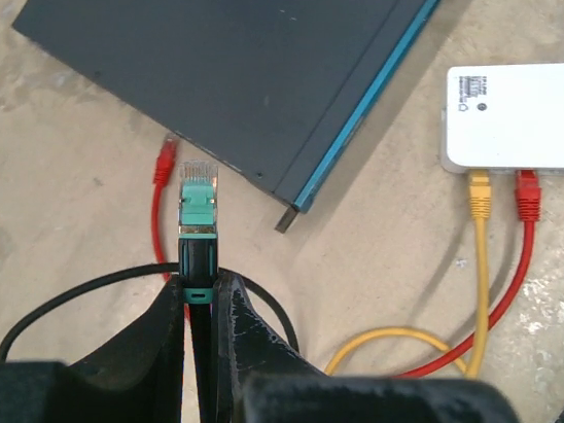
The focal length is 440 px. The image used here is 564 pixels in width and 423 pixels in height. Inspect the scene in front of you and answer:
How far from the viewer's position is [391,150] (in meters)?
0.335

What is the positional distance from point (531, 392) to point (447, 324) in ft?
0.210

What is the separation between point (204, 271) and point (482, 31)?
0.999 ft

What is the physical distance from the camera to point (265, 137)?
30.4 cm

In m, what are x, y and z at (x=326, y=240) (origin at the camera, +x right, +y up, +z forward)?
(0.032, -0.021, 0.333)

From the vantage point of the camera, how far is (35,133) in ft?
1.245

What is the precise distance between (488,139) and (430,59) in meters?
0.079

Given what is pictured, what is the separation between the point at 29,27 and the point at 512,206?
1.298 feet

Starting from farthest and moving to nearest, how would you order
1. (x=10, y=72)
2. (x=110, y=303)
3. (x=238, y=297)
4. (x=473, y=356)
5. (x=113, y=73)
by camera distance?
(x=10, y=72)
(x=110, y=303)
(x=113, y=73)
(x=473, y=356)
(x=238, y=297)

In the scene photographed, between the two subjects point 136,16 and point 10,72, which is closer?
point 136,16

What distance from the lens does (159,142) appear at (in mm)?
361

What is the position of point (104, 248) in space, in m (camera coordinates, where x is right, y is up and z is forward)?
(-0.149, -0.031, 0.357)

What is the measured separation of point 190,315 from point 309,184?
18.3 centimetres

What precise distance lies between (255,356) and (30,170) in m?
0.375

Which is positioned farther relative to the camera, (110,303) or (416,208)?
(110,303)

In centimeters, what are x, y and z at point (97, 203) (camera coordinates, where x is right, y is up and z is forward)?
(-15.8, 0.7, 36.3)

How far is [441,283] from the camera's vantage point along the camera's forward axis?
0.319 metres

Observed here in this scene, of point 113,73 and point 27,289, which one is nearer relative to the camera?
point 113,73

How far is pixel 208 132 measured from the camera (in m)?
0.310

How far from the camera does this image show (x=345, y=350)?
1.042 feet

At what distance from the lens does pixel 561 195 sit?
12.45 inches

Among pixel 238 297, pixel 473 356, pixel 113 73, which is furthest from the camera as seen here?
pixel 113 73

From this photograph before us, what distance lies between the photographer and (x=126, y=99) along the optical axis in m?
0.323
